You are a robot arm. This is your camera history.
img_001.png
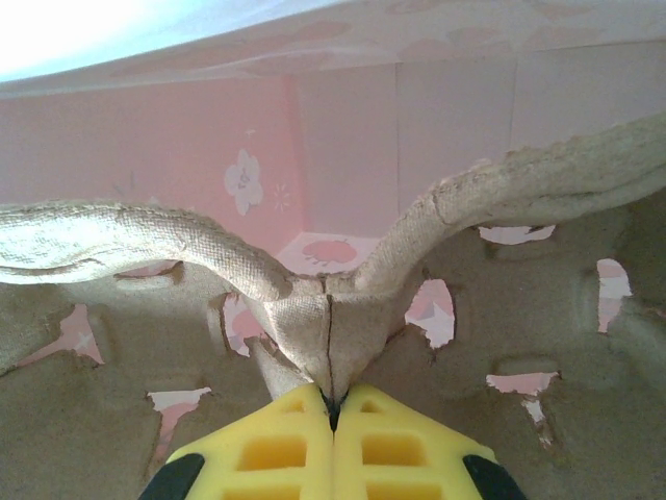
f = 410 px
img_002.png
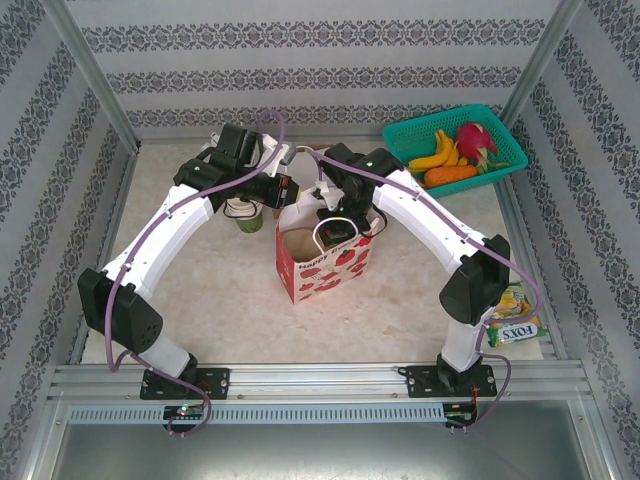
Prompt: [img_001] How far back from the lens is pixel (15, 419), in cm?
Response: about 10.9 cm

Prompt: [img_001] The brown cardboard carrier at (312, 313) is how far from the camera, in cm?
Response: about 8.5 cm

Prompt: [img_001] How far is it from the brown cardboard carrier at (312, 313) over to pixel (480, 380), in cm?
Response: about 5.5 cm

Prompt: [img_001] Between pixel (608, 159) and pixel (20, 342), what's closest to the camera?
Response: pixel (608, 159)

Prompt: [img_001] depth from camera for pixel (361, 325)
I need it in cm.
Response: about 8.6 cm

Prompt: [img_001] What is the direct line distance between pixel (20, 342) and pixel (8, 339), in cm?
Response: about 0.3 cm

